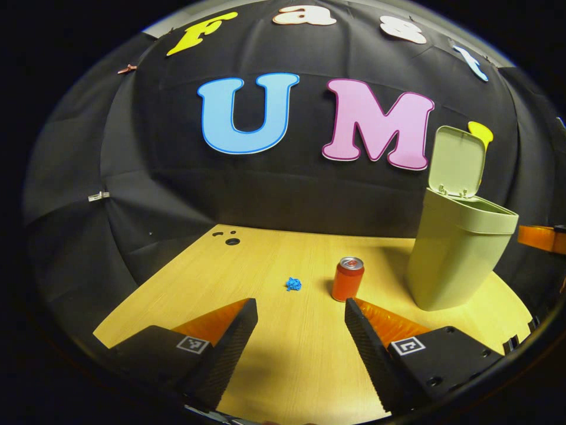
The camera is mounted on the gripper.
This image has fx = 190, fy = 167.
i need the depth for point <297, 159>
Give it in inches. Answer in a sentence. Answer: Point <297, 159> appears at a camera distance of 22.7 in.
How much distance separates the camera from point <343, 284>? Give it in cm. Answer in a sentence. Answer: Along the camera's viewing axis, point <343, 284> is 35.1 cm out.
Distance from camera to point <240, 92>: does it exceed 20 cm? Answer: Yes
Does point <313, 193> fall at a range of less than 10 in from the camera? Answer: No
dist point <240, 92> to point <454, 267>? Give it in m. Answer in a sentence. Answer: The distance from point <240, 92> to point <454, 267> is 0.771 m.
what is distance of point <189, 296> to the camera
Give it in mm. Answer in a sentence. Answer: In this image, the depth of point <189, 296> is roughly 369 mm.
